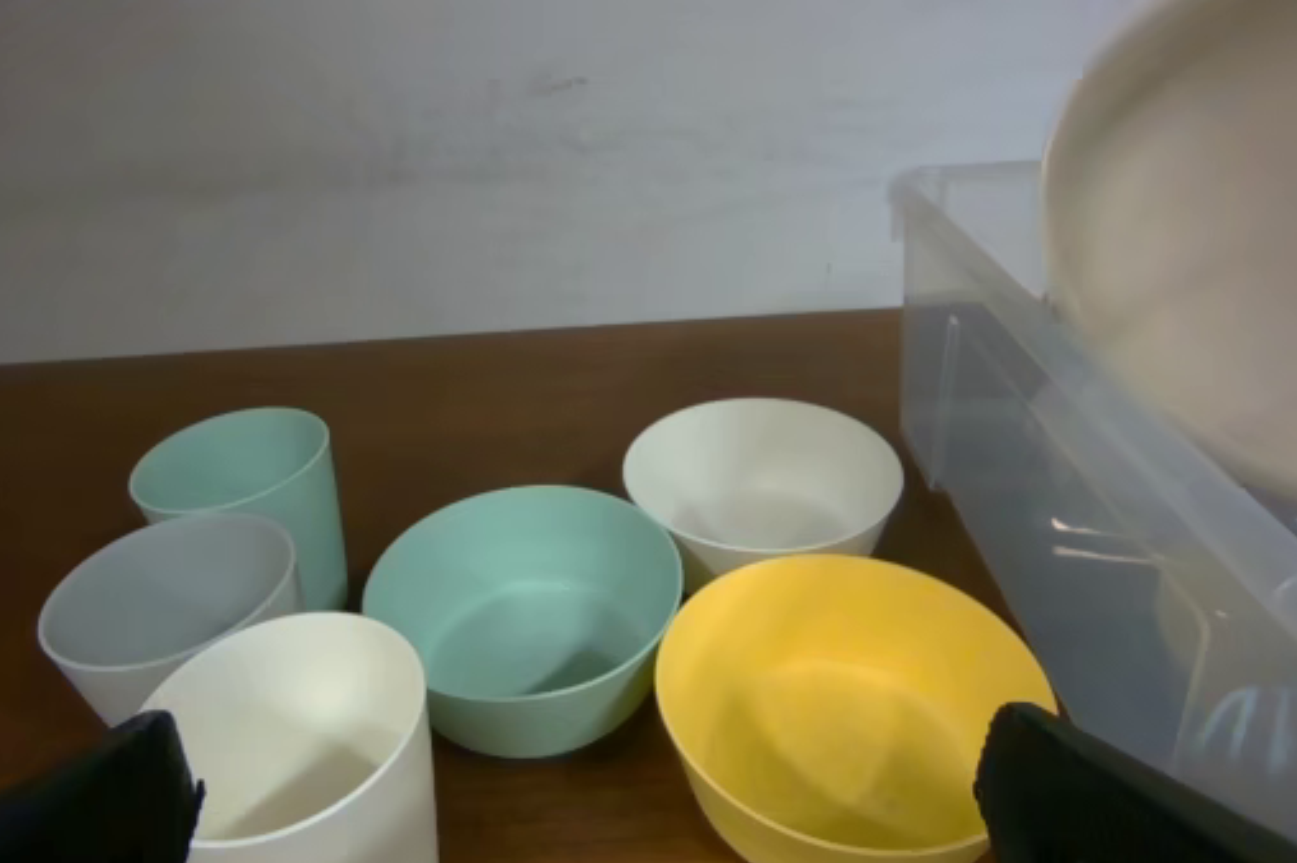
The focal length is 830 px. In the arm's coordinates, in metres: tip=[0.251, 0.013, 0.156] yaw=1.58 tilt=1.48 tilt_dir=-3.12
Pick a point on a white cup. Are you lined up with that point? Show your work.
White cup: at (192, 580)
Spot straight below the gripper: below the picture
Gap right in the picture ≈ -0.153 m
Gap up in the picture ≈ 0.167 m
Picture right, in the arm's axes = (cos(yaw), sin(yaw)) = (cos(1.58), sin(1.58)) = (-0.009, 1.000)
Picture up, in the arm's axes = (-sin(yaw), cos(yaw)) = (-1.000, -0.009)
Move = gap right * picture right + gap up * picture up = -0.153 * (-0.009, 1.000) + 0.167 * (-1.000, -0.009) = (-0.166, -0.155) m
Target = tip + move = (0.251, 0.013) + (-0.166, -0.155) = (0.085, -0.142) m
Length of the move = sqrt((-0.166)^2 + (-0.155)^2) = 0.227 m
Lined up (within 0.02 m)? 0.227 >= 0.02, so no
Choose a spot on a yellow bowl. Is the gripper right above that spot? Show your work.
Yellow bowl: at (838, 672)
Spot straight below the gripper: below the picture
Gap right in the picture ≈ 0.082 m
Gap up in the picture ≈ 0.163 m
Picture right, in the arm's axes = (cos(yaw), sin(yaw)) = (cos(1.58), sin(1.58)) = (-0.009, 1.000)
Picture up, in the arm's axes = (-sin(yaw), cos(yaw)) = (-1.000, -0.009)
Move = gap right * picture right + gap up * picture up = 0.082 * (-0.009, 1.000) + 0.163 * (-1.000, -0.009) = (-0.164, 0.081) m
Target = tip + move = (0.251, 0.013) + (-0.164, 0.081) = (0.087, 0.094) m
Length of the move = sqrt((-0.164)^2 + 0.081^2) = 0.183 m
Lined up (within 0.02 m)? 0.183 >= 0.02, so no
